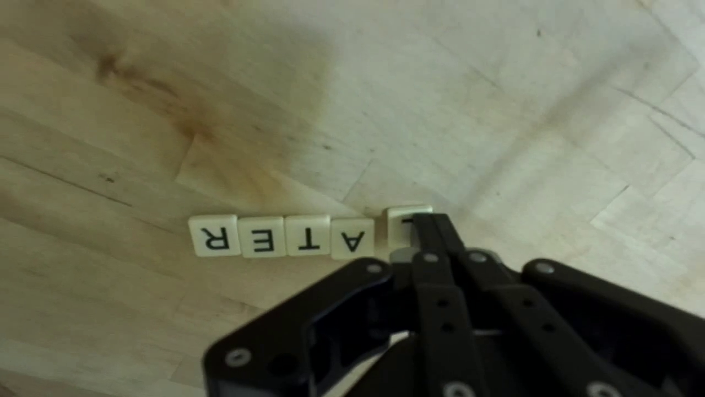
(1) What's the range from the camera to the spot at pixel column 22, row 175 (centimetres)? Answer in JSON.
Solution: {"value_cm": 14.7}
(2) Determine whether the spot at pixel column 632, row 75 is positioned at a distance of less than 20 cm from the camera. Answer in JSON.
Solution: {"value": true}
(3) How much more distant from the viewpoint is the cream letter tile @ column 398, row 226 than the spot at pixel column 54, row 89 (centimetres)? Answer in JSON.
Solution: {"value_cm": 4.1}
